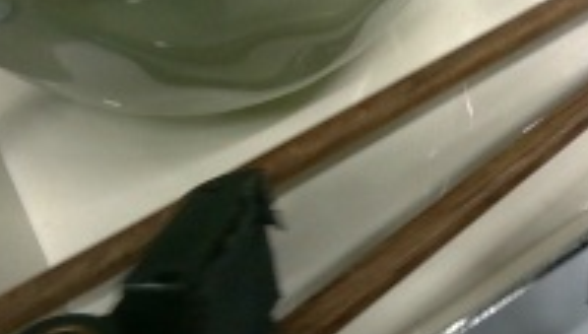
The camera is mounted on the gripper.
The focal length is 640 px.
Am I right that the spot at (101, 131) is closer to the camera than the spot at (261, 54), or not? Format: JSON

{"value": false}

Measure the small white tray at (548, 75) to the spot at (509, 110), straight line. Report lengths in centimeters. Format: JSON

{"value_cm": 1.2}

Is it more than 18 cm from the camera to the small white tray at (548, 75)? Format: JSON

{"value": false}

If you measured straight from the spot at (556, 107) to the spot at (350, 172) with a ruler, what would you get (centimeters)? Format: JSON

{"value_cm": 4.5}

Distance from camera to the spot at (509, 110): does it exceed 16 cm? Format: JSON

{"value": false}

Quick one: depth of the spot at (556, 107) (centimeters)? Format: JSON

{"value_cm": 12.8}

